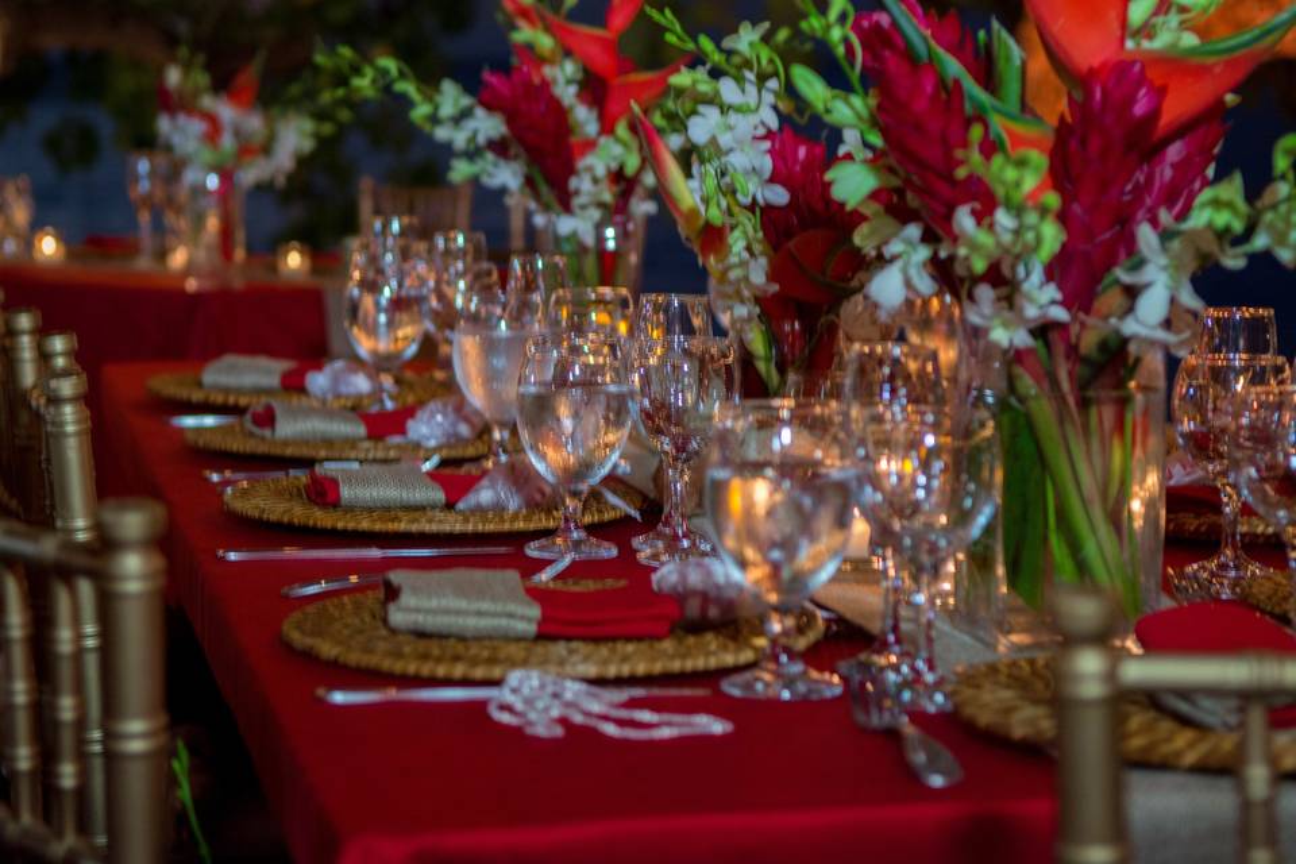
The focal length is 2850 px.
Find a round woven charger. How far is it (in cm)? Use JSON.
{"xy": [501, 656], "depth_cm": 167.9}
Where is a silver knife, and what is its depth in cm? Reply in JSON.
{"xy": [466, 694], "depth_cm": 163.7}
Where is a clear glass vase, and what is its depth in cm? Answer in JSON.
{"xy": [1086, 488], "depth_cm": 176.9}
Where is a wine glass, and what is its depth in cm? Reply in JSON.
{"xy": [890, 393], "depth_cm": 179.6}
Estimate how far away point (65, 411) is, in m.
1.870
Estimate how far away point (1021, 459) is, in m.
1.780
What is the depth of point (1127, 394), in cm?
177.4
